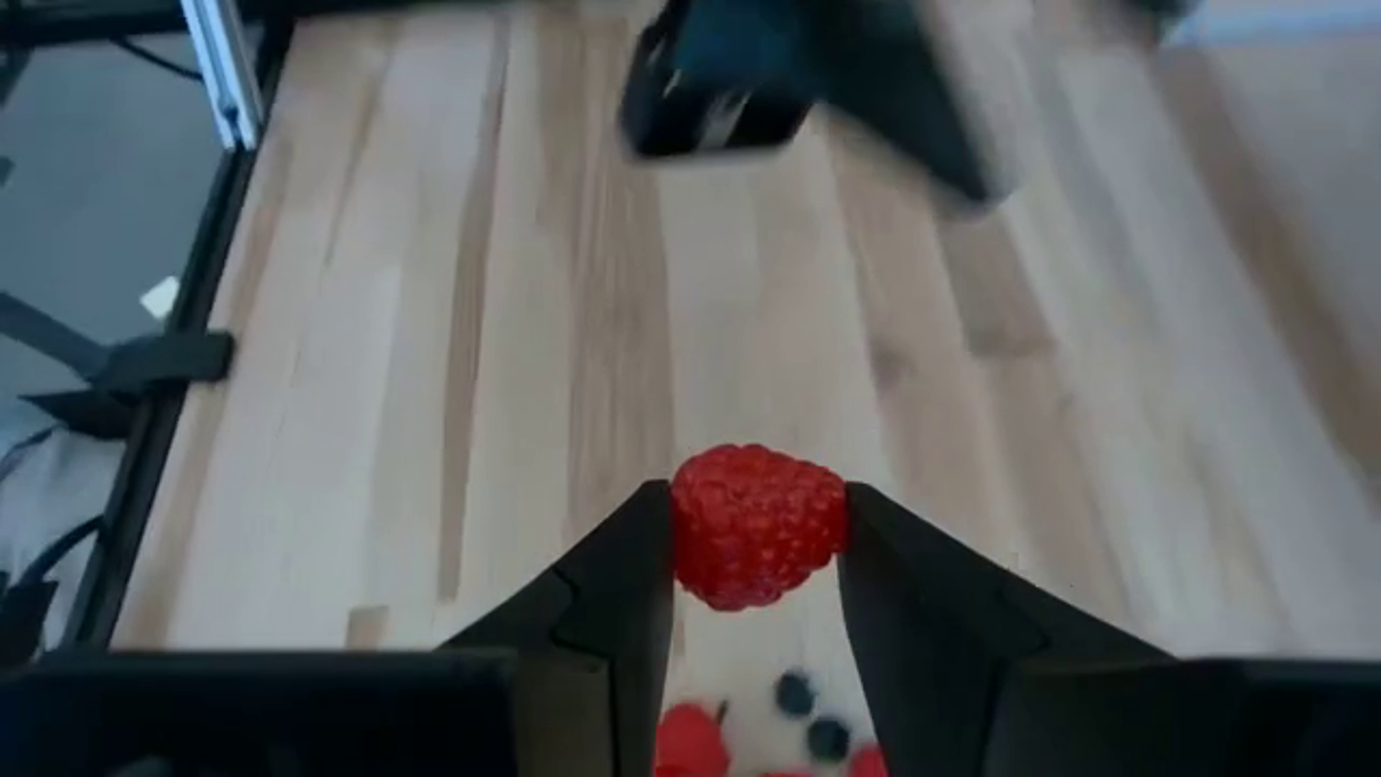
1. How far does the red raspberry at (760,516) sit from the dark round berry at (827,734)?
184 mm
